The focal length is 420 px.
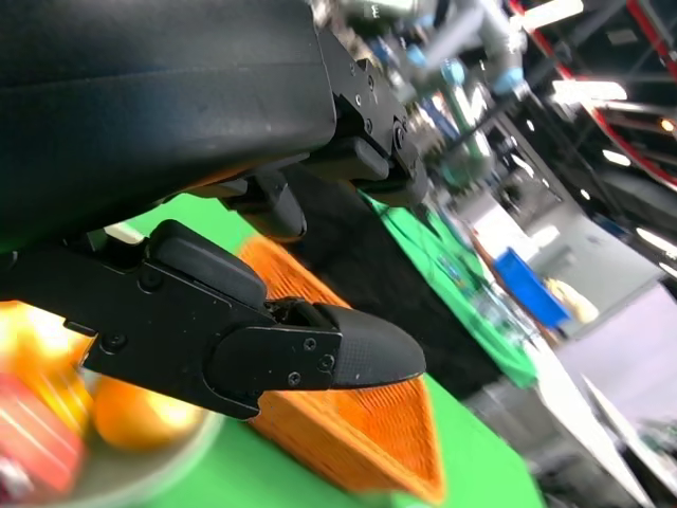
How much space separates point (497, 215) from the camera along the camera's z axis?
6.820 feet

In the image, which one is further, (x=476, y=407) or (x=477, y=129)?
(x=476, y=407)

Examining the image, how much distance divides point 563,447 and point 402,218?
3.106ft

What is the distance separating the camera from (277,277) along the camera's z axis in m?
0.498

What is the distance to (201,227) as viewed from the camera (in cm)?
54.7

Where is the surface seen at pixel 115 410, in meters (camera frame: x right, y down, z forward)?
(-0.149, 0.101, 0.266)

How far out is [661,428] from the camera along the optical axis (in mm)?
2501

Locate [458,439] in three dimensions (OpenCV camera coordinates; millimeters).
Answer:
(191, 312, 698)

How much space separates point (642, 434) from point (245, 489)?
10.000ft

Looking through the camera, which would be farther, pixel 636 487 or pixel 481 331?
pixel 636 487

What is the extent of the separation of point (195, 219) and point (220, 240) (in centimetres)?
4.3

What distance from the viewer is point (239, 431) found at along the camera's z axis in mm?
381

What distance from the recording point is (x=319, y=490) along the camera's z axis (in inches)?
16.02

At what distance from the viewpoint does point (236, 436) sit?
0.374 metres

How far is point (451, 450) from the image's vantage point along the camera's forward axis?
2.144ft

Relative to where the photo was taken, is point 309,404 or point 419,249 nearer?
point 309,404

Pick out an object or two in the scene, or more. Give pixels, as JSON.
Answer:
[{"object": "basket", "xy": [360, 423]}]

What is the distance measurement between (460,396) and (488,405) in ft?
0.290
